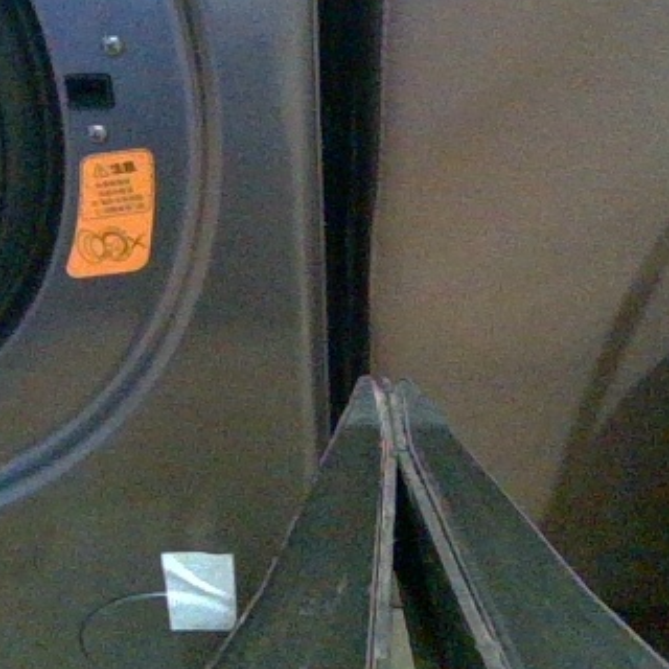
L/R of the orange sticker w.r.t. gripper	left
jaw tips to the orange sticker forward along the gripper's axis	23.1 centimetres
